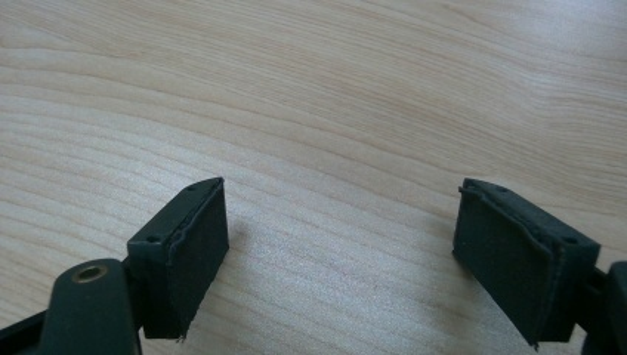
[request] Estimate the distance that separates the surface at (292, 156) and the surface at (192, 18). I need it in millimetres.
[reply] Roughly 97 mm.
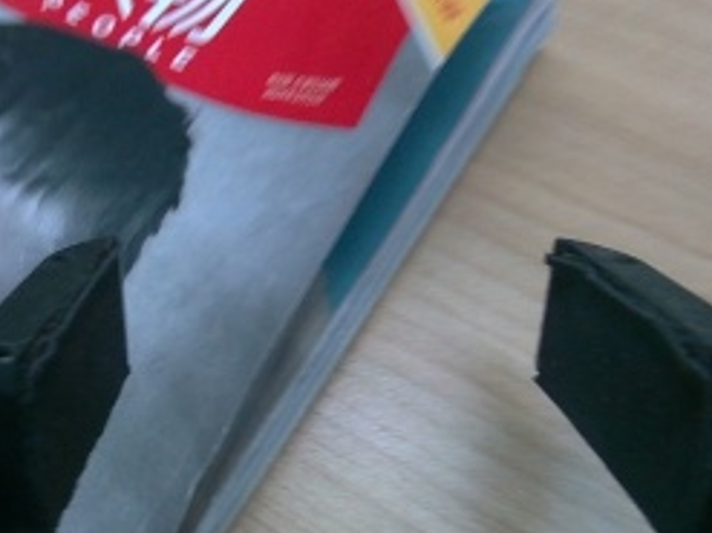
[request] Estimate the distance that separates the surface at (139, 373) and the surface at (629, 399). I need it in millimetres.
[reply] Roughly 81 mm.
